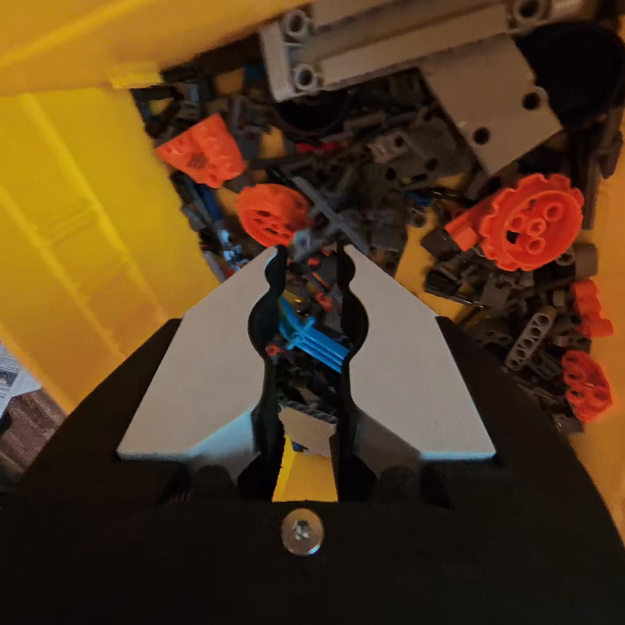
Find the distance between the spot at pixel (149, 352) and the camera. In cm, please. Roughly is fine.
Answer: The camera is 9 centimeters from the spot at pixel (149, 352).
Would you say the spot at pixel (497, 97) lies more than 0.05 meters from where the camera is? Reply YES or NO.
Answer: YES.
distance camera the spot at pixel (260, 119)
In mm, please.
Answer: 141 millimeters from the camera.
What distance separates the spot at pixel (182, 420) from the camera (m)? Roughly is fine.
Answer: 0.07 meters from the camera.
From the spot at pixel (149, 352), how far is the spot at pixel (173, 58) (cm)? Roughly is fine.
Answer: About 11 centimeters apart.
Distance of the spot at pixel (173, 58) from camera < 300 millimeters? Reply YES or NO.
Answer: YES.
